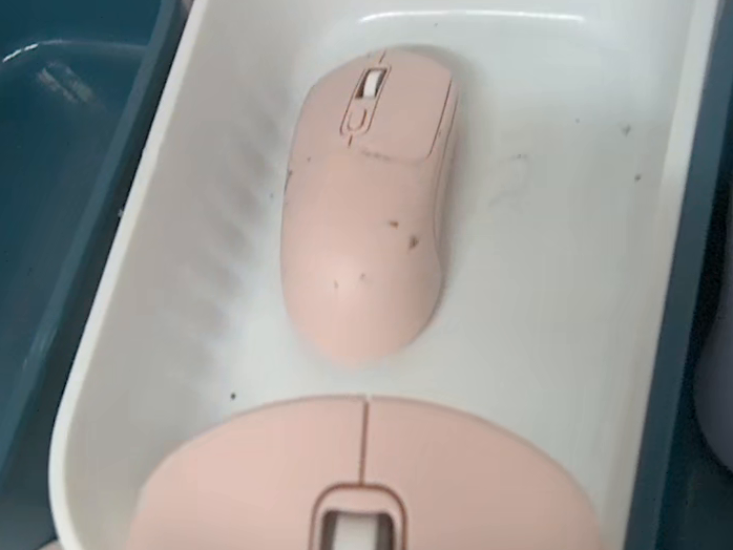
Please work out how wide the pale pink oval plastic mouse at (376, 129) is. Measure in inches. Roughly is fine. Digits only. 2
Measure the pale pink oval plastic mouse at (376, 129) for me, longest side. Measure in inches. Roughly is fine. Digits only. 4
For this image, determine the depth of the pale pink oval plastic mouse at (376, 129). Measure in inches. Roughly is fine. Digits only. 9
